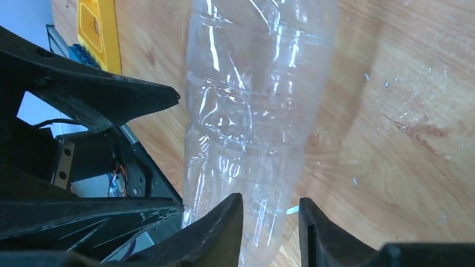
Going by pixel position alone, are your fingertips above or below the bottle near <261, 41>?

below

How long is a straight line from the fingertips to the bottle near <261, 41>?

9.3 cm

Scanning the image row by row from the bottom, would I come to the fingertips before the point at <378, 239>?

no

